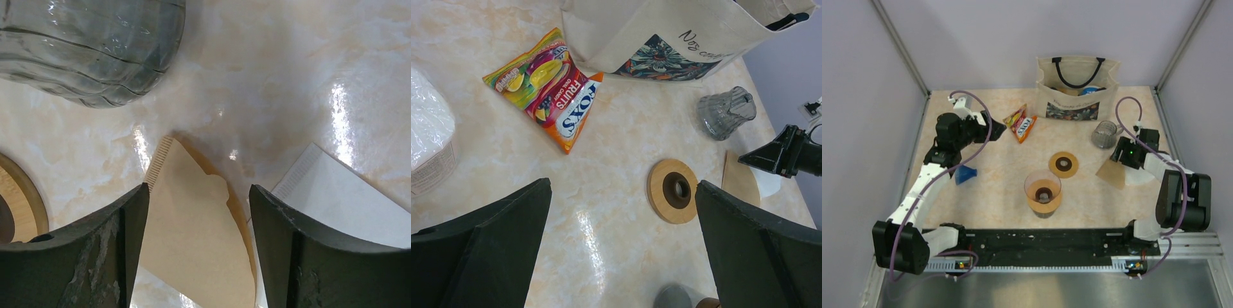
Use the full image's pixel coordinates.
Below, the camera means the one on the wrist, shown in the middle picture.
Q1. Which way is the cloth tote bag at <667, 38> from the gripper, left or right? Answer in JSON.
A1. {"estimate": "right"}

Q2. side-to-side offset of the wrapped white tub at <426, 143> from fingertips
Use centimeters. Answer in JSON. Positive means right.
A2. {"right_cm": -16.3}

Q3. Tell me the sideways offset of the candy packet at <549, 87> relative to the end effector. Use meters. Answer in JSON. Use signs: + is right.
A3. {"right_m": -0.100}

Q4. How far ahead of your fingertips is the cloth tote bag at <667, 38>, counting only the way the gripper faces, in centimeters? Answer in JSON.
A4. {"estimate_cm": 27.0}

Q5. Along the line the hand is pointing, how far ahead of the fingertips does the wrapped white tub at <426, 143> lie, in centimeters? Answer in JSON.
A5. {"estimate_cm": 5.7}

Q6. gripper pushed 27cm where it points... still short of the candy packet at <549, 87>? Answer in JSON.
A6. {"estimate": false}

